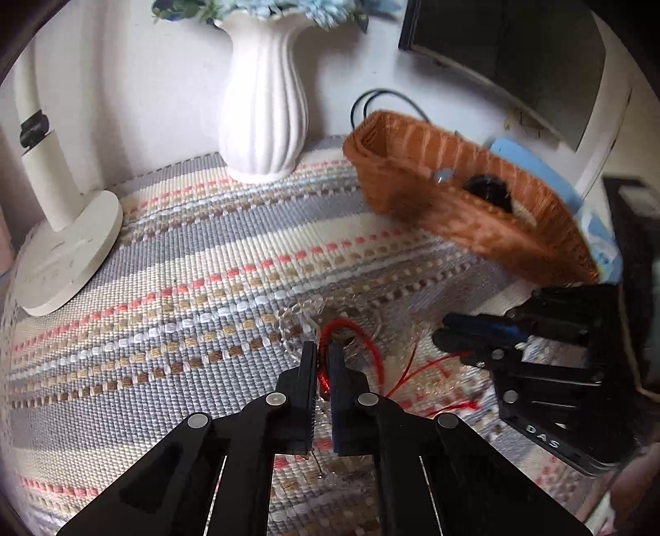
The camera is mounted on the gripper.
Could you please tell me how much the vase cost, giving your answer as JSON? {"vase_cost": null, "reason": "The photo can't show what the vase cost."}
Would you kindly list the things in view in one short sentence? I can see a vase of blue flowers, a wicker basket, a white stand, a dark screen, red cord, black grippers and a striped woven cloth.
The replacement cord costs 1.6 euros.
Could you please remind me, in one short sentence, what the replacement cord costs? The replacement cord costs 1.6 euros.
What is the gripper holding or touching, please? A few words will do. A red cord
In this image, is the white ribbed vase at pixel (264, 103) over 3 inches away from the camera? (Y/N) Y.
